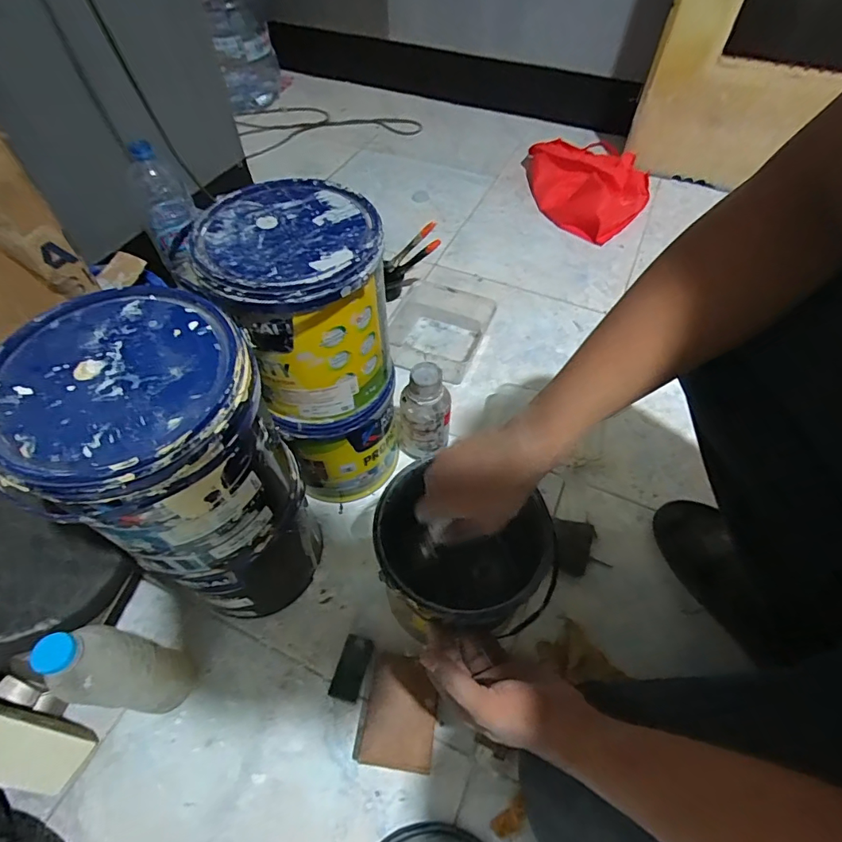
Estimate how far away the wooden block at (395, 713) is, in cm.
54.8
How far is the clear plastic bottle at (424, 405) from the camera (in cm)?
70.6
